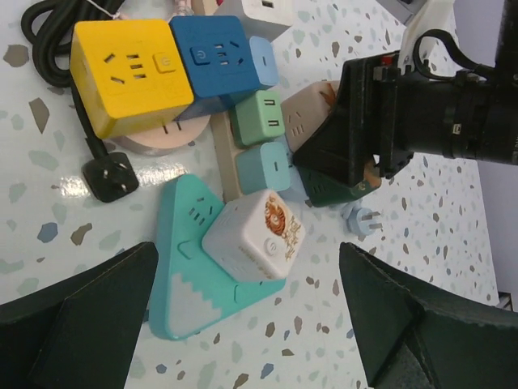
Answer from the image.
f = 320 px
how much further forward from fingertips to the yellow cube at [126, 66]
111 mm
Given the gripper's current pointing direction, how far ahead of the fingertips is the socket at [195, 293]?
31 mm
Align with the yellow cube at [126, 66]: left or right?
left
is the socket at [195, 293] left of the jaws
yes
Find which of the blue cube at [261, 165] and the white cube at [254, 239] is closer to the robot's fingertips.
the white cube
